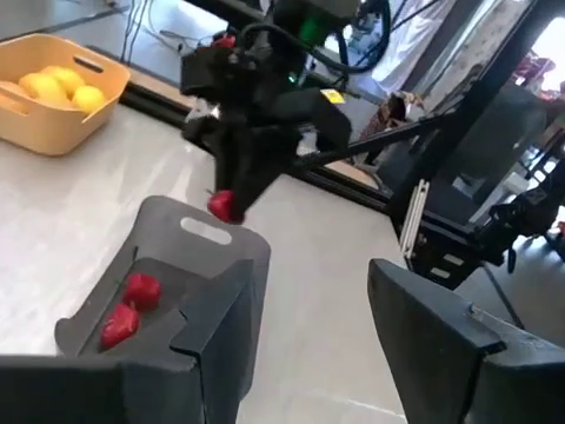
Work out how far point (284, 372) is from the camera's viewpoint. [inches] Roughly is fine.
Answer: About 15 inches from the camera.
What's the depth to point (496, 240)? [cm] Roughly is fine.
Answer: 85 centimetres, roughly.
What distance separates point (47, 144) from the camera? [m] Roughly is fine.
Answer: Depth: 0.47 metres.
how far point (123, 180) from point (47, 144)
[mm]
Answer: 98 millimetres or so.
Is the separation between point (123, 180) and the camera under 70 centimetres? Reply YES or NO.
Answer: YES.
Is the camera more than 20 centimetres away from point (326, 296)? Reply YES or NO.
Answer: YES.
